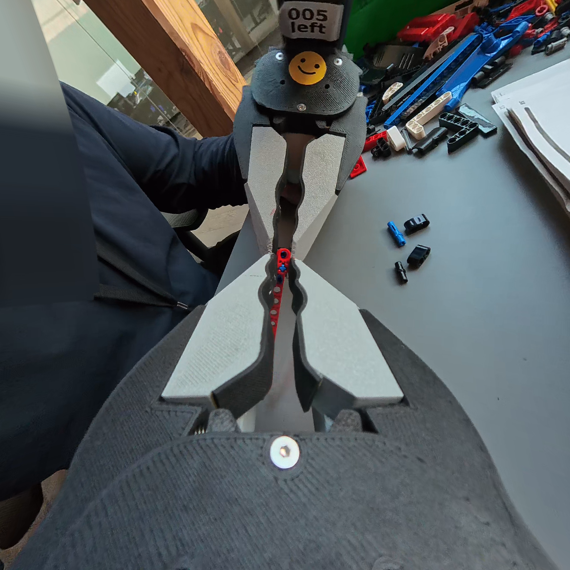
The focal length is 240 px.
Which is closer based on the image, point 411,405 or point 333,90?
point 411,405

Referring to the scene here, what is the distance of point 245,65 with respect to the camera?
140.13 inches

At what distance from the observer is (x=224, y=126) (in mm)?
833

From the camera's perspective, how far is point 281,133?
17.9 centimetres

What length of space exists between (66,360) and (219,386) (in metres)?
0.257

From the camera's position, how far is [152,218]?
1.127 ft

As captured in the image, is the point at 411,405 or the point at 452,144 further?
the point at 452,144

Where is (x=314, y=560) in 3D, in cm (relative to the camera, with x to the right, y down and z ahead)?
(0.4, 4.2, 3.7)

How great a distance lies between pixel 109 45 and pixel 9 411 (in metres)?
4.367

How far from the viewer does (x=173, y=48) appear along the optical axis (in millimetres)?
664

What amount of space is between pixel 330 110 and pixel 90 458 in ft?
0.668

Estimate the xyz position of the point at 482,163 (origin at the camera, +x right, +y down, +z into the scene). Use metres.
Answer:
(0.144, -0.088, 0.179)

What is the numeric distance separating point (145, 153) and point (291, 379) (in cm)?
37.9

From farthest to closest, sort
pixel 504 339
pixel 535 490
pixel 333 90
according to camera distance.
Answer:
pixel 333 90 > pixel 504 339 > pixel 535 490

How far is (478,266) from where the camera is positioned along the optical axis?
0.490ft

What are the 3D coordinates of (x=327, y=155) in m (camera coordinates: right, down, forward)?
(0.029, -0.087, 0.165)

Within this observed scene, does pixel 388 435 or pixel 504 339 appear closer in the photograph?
pixel 388 435

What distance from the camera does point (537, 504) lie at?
9.8 centimetres

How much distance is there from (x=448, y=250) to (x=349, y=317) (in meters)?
0.117

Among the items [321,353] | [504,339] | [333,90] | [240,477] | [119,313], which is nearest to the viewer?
[240,477]

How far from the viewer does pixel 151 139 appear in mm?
363

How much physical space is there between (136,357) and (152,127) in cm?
35.1

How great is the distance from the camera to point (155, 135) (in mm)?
371
